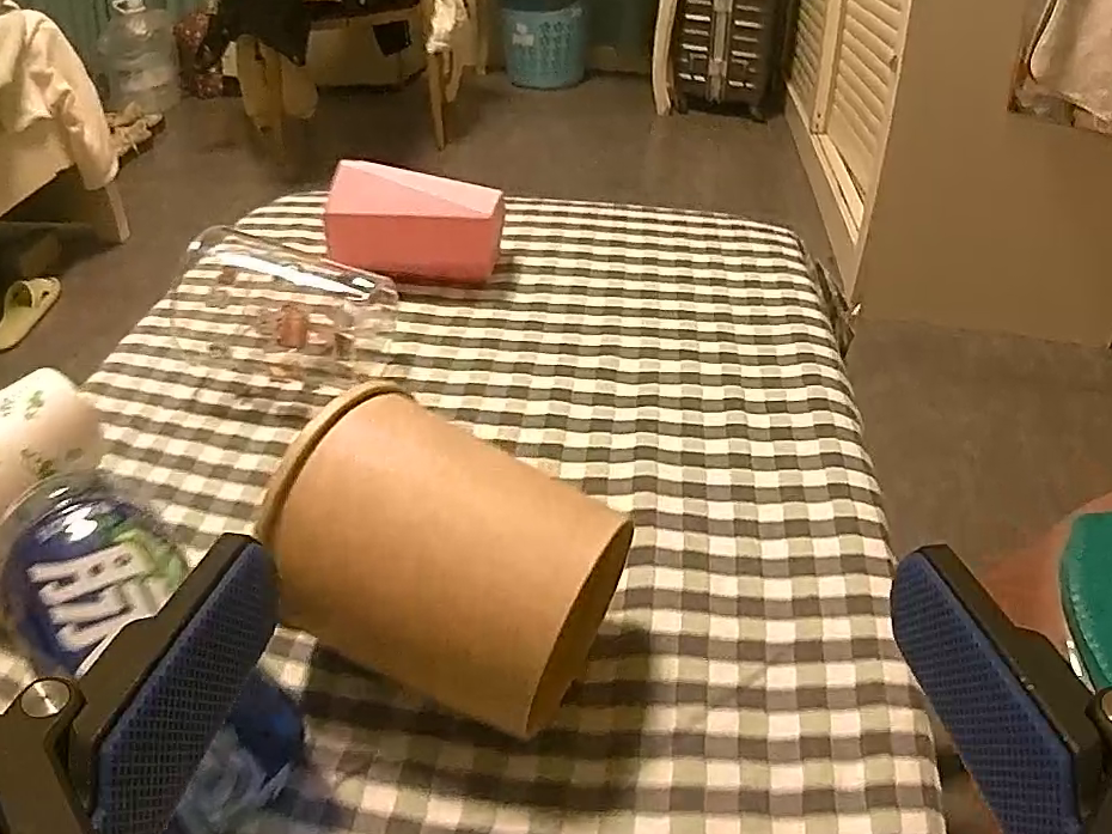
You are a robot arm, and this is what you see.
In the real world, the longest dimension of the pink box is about 0.100 meters.
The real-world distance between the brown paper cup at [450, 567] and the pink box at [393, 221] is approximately 0.257 meters.
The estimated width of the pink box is 0.059 meters.
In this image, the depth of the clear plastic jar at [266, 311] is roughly 0.305 meters.
